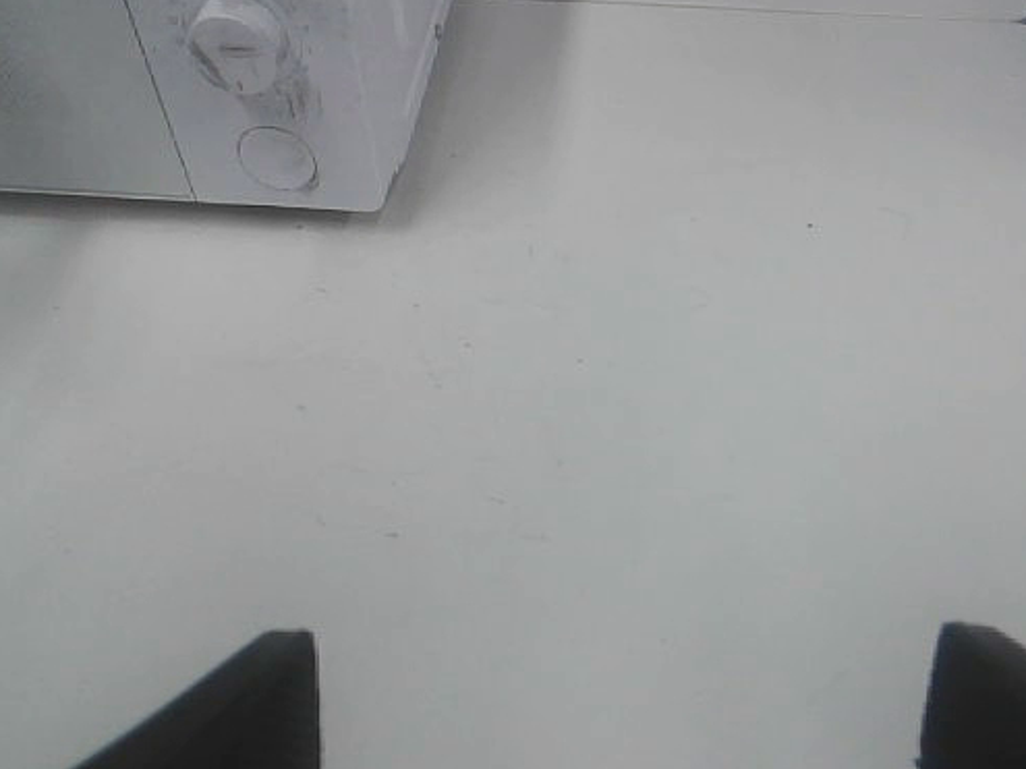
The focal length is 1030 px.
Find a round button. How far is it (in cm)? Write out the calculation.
Pixel: (276, 156)
Edge pixels: (239, 158), (314, 158)
Size in the image = 314 - 239 = 75 px
Real size ≈ 3.5 cm
Distance from the camera = focal length * real size / size in the image = 1030 * 3.5 / 75 = 48.1 cm
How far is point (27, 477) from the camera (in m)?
0.43
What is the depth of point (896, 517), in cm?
42.8
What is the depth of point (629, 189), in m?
0.56
